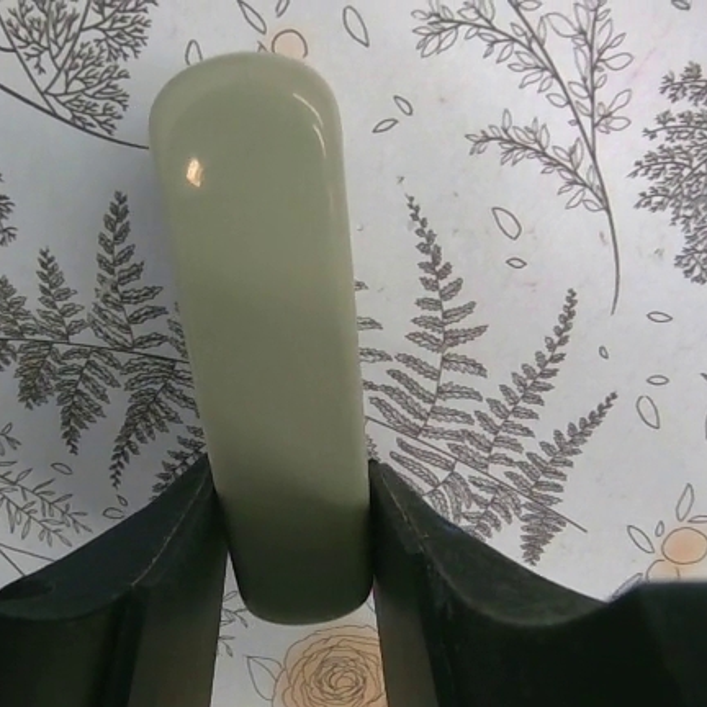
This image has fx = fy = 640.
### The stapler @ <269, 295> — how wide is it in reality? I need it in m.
About 0.03 m.

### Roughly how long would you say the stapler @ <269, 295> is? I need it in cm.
Around 10 cm long.

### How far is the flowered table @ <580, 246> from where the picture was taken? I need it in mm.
It's roughly 143 mm from the lens.

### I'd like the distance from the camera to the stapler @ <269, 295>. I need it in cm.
Roughly 10 cm.

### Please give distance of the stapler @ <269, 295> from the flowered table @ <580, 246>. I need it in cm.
8 cm

